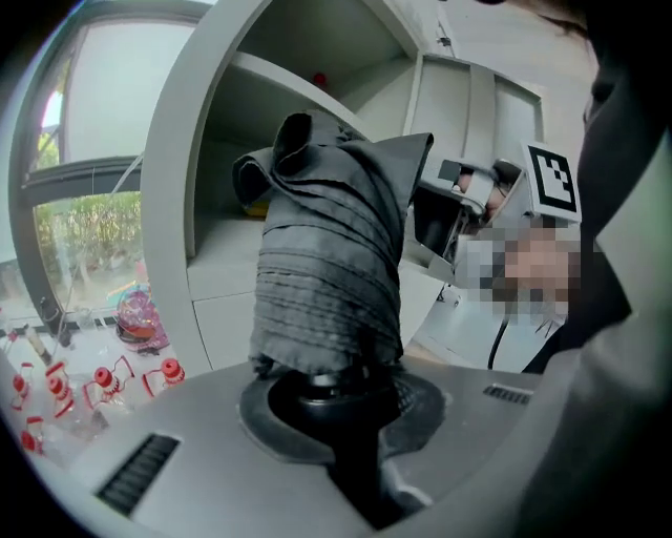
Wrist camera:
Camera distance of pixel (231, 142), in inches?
12.3 inches.
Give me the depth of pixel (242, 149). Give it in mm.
339 millimeters.
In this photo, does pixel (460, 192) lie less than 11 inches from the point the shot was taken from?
Yes.
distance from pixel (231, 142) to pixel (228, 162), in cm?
5.6 centimeters.
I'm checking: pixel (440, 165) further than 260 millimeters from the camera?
No.
